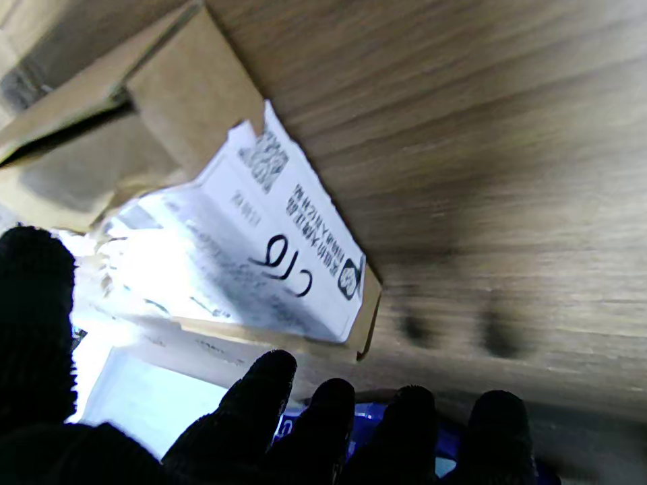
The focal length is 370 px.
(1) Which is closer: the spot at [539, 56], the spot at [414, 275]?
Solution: Of the spot at [539, 56] and the spot at [414, 275], the shallower in depth is the spot at [539, 56].
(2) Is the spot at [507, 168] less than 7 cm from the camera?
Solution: Nope.
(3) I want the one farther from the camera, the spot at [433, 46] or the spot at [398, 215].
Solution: Of the spot at [433, 46] and the spot at [398, 215], the one farther from the camera is the spot at [398, 215].
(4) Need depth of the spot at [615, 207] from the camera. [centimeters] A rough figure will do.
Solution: In this image, the depth of the spot at [615, 207] is roughly 8 cm.
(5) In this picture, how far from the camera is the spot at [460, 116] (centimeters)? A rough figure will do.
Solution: The depth at the spot at [460, 116] is 8 cm.
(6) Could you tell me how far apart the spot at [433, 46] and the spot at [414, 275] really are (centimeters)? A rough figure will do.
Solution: From the spot at [433, 46] to the spot at [414, 275] it is 8 cm.
